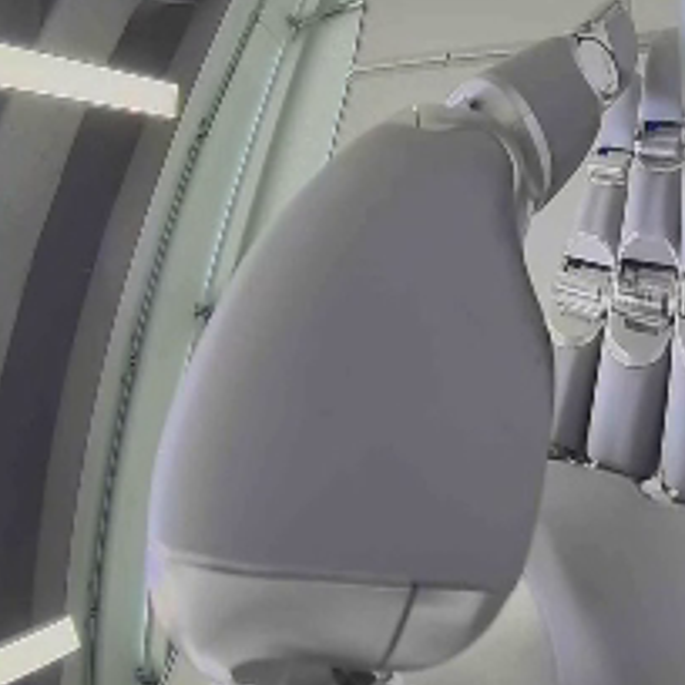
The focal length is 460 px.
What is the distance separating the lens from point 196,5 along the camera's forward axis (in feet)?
5.783

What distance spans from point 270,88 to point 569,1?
56.63 inches

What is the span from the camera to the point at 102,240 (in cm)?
188.6

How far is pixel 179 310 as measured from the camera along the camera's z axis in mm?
1949

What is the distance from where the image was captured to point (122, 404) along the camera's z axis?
183.9cm

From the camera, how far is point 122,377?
1.819 metres

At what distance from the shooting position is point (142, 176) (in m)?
1.756

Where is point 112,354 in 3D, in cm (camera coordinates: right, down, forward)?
(-89.0, 7.2, 174.8)

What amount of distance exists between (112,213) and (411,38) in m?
1.356

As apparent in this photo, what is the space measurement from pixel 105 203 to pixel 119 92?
2.350 feet

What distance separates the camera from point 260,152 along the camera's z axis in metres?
2.009

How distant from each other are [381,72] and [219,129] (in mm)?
834

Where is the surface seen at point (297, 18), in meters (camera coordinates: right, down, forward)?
(-0.283, -1.204, 1.999)

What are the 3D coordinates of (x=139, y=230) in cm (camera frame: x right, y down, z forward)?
(-78.3, -29.6, 170.4)

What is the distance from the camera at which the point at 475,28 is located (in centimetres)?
118.1

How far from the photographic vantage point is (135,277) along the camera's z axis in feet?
5.718
